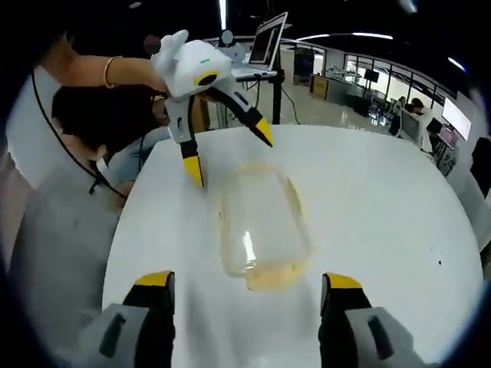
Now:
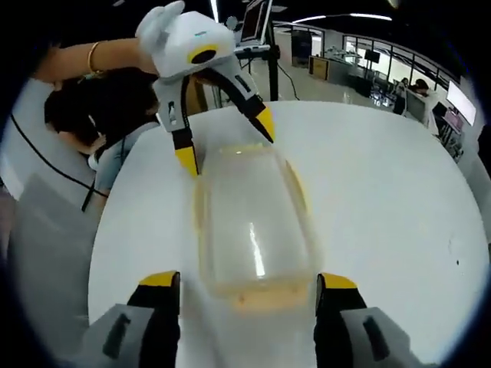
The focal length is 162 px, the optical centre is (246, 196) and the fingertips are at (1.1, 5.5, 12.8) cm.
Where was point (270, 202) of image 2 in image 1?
[271, 208]
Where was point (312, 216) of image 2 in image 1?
[309, 225]
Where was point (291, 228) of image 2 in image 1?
[290, 229]
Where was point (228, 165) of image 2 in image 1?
[232, 180]
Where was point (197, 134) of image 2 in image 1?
[203, 149]
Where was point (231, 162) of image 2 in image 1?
[235, 177]
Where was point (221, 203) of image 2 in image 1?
[226, 210]
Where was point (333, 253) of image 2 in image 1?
[327, 253]
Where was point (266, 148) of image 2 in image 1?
[268, 166]
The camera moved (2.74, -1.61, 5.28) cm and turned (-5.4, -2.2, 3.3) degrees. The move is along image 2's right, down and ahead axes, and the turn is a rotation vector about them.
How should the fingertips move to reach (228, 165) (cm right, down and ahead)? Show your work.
In image 1: (232, 180)
Lens distortion: small
With the camera's turn undone = (232, 180) rotated by (5.4, 2.2, -3.3) degrees = (237, 165)
Disparity in x = 237 - 228 = 9 px, too small to triangulate
Depth by eye ~ 21.7 cm
Right of the camera = (x - centre x) * depth / focal length = (228 - 246) * 21.7 / 162 = -2.4 cm
Down from the camera = (y - centre y) * depth / focal length = (165 - 196) * 21.7 / 162 = -4.2 cm
From the fingertips = (right, down, depth) - fingertips = (-2.4, -4.2, 21.7) - (1.1, 5.5, 12.8) = (-3.5, -9.7, 8.9) cm
If I closed now, would that point be between the fingertips? no
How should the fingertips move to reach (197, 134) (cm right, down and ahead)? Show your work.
In image 1: (203, 149)
Lens distortion: too large to triangulate
Depth by eye ~ 28.3 cm
Right of the camera ~ -9.4 cm
Down from the camera ~ -11.9 cm
From the fingertips = (right, down, depth) - fingertips = (-9.4, -11.9, 28.3) - (1.1, 5.5, 12.8) = (-10.5, -17.4, 15.5) cm
If I closed now, would that point be between the fingertips? no
